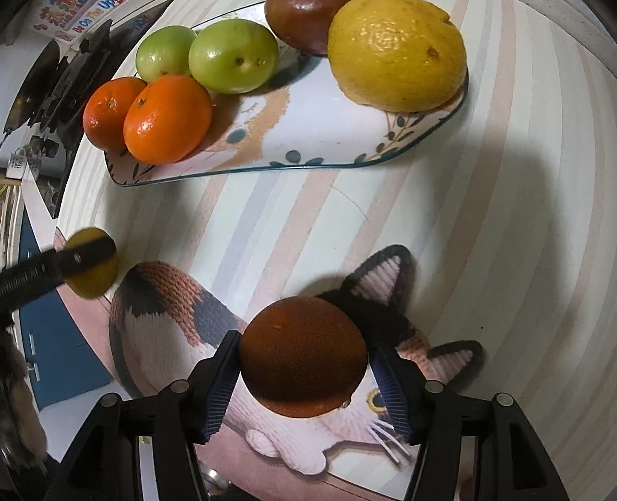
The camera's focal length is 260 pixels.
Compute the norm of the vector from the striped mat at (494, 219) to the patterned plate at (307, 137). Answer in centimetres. 11.0 cm
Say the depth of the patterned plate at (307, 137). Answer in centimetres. 13.1 cm
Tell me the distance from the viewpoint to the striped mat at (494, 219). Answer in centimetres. 11.1 cm
